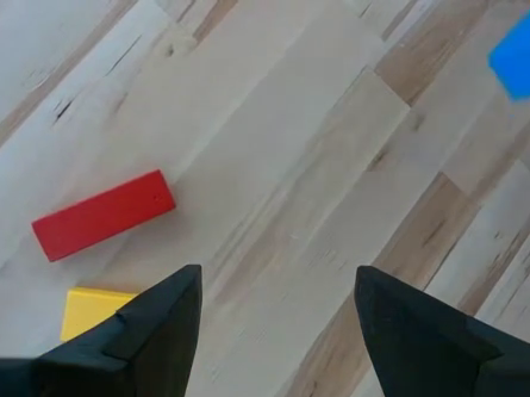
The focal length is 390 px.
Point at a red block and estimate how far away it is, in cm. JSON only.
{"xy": [76, 227], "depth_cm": 21.3}
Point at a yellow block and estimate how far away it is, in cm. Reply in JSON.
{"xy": [93, 304], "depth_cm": 21.5}
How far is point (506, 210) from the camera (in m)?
0.28
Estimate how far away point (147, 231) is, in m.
0.23
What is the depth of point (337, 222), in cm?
25.8
